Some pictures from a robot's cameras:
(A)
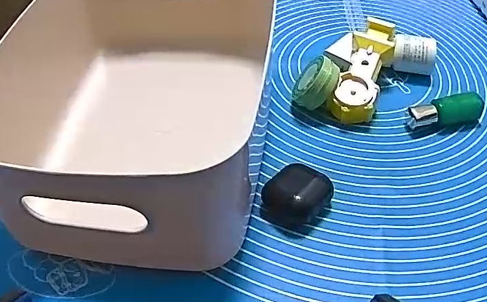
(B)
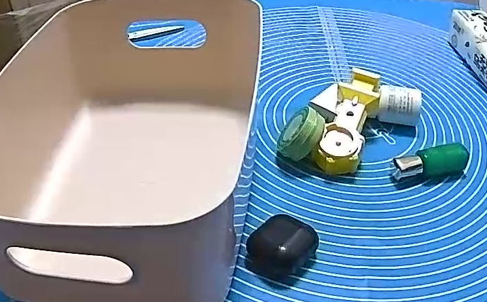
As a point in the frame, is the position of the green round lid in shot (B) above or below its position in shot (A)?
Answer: below
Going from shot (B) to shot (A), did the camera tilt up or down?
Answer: down
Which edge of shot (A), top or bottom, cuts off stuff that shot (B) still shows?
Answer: top
